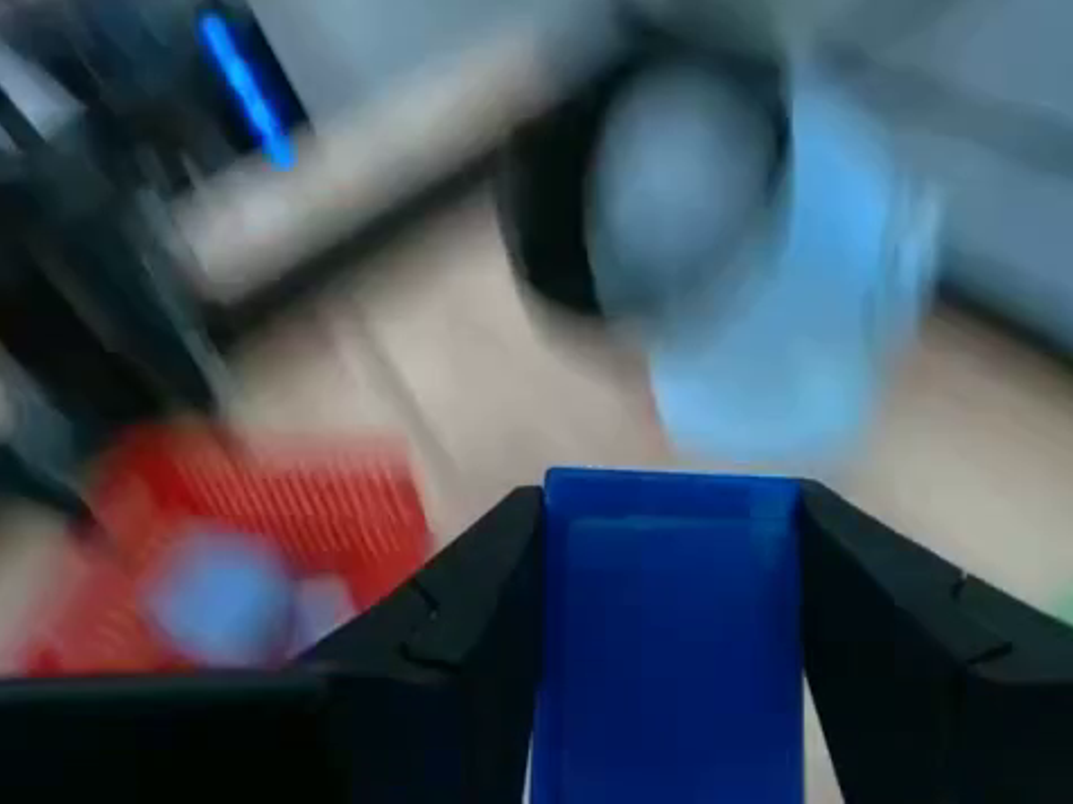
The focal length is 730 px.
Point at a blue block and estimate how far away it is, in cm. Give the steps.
Position in the image: (667, 712)
Endpoints: (545, 636), (798, 636)
Span in the image = 798 - 545 = 253 px
Physical span ≈ 3.1 cm
Depth = focal length × physical span / span in the image = 730 × 3.1 / 253 = 8.9 cm
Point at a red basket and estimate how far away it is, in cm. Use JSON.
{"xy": [321, 497], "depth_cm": 33.8}
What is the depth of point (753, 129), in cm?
22.0
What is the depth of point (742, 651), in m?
0.090
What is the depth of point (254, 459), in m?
0.332
